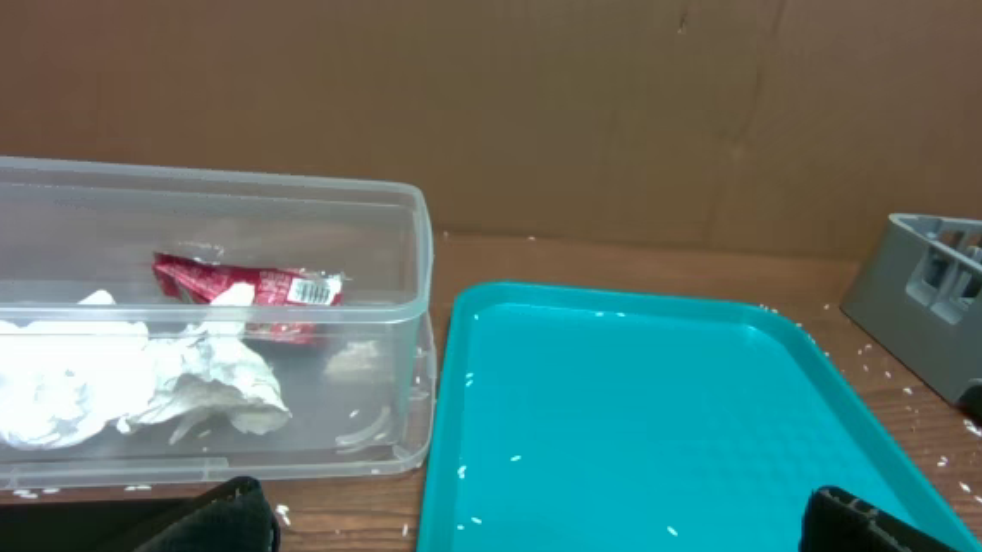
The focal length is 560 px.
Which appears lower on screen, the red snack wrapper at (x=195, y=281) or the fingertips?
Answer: the fingertips
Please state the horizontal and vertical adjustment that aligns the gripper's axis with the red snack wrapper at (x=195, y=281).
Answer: 9.2 inches left and 3.0 inches down
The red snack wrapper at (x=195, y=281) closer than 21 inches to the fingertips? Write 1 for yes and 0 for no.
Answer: 1
